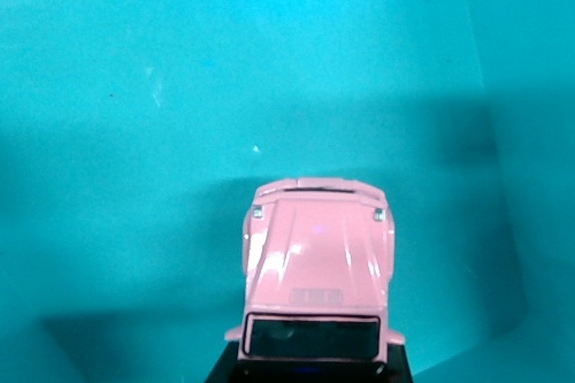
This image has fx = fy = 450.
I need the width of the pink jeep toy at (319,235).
1.9 in
